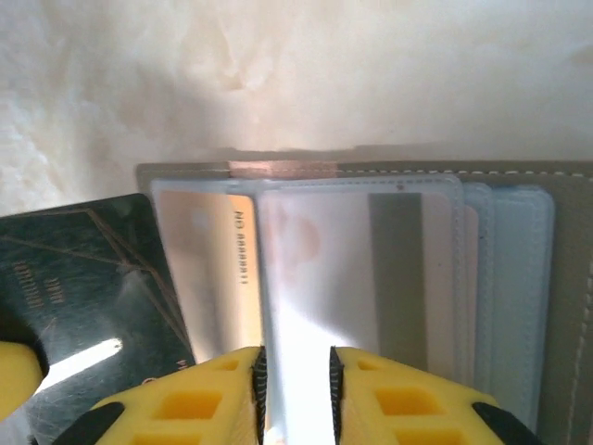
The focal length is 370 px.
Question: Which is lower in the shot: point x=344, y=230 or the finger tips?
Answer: the finger tips

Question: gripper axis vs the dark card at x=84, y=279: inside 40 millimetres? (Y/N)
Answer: N

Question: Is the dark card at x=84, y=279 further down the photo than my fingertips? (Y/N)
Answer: N

